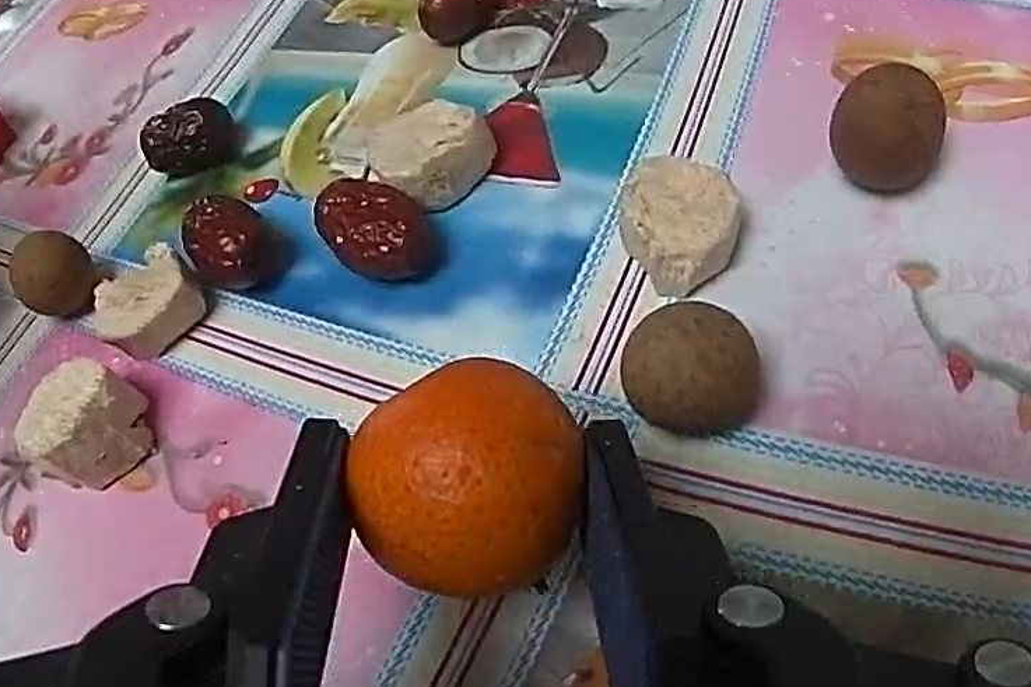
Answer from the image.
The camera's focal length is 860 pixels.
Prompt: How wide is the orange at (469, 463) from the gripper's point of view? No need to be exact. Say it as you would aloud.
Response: thirty-one millimetres

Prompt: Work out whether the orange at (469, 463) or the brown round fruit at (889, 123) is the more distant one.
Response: the brown round fruit

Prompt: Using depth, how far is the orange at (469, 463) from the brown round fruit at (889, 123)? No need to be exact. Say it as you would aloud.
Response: one hundred four millimetres

